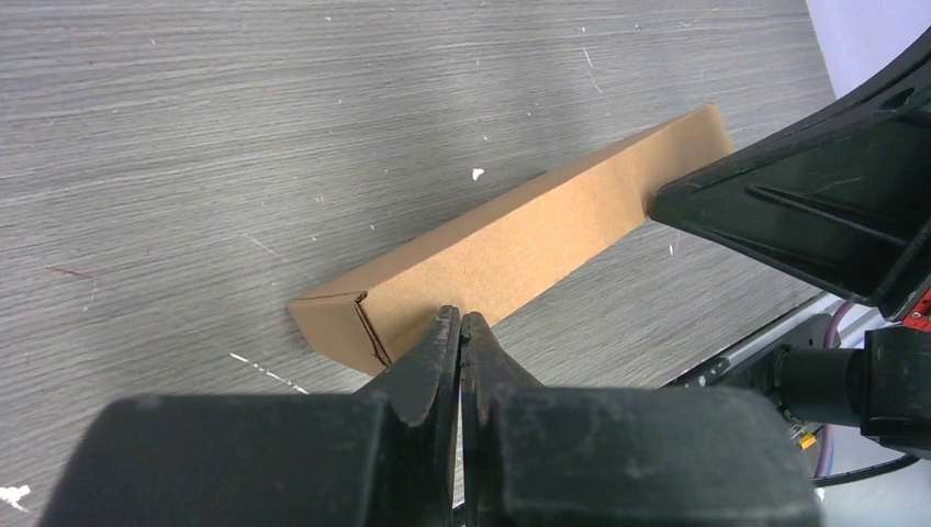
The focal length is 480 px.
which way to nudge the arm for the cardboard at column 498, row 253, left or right right
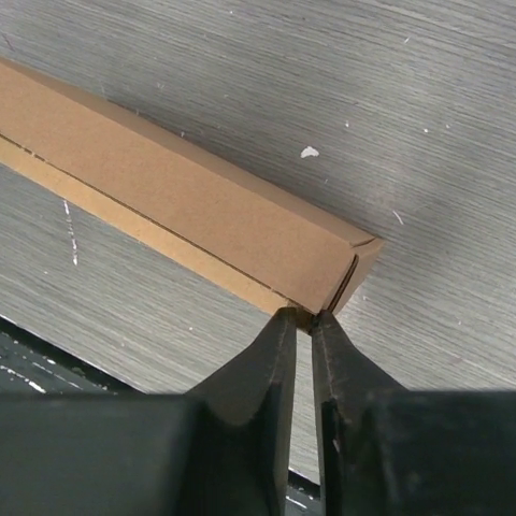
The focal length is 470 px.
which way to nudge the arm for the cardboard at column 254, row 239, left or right left
